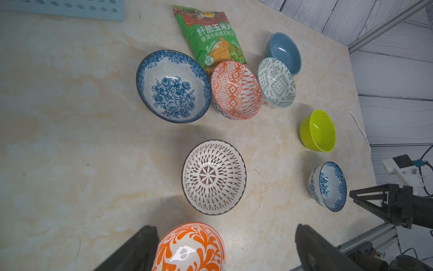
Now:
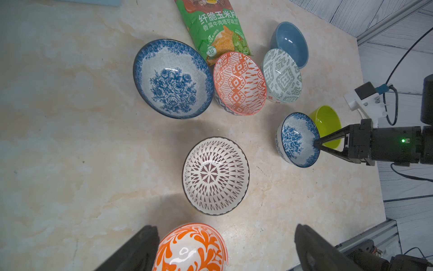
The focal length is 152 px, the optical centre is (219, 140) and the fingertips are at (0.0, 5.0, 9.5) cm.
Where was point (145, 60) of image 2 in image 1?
[147, 69]
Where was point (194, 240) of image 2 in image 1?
[193, 241]
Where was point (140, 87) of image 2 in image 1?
[142, 94]
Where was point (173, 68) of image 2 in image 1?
[173, 76]
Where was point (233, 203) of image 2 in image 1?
[230, 204]
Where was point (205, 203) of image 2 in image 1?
[203, 204]
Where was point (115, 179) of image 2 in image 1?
[117, 181]
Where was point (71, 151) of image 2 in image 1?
[76, 154]
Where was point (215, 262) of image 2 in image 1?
[213, 261]
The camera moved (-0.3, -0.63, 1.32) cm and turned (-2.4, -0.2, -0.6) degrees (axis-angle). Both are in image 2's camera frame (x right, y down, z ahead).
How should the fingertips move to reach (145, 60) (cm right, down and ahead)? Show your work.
Same point in image 1: (147, 69)
Lens distortion: small
Without the rotation = (147, 69) rotated by (2.4, 0.2, 0.6) degrees = (147, 60)
Parallax in x = 147 - 145 = 2 px, too small to triangulate
Estimated depth ≈ 23.1 cm
Right of the camera ≈ -11.4 cm
Down from the camera ≈ -11.4 cm
From the fingertips = (right, down, depth) - fingertips = (-11.4, -11.4, 23.1) - (0.0, 5.0, 9.5) = (-11.4, -16.4, 13.6) cm
Between the fingers? no
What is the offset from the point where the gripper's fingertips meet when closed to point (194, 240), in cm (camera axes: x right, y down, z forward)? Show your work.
Same point in image 1: (193, 241)
Lens distortion: small
Without the rotation = (193, 241) rotated by (2.4, 0.2, 0.6) degrees = (193, 232)
Parallax in y = 232 - 240 = -8 px, too small to triangulate
Estimated depth ≈ 25.3 cm
Right of the camera ≈ -4.3 cm
Down from the camera ≈ 15.6 cm
From the fingertips = (right, down, depth) - fingertips = (-4.3, 15.6, 25.3) - (0.0, 5.0, 9.5) = (-4.3, 10.6, 15.8) cm
Between the fingers? no
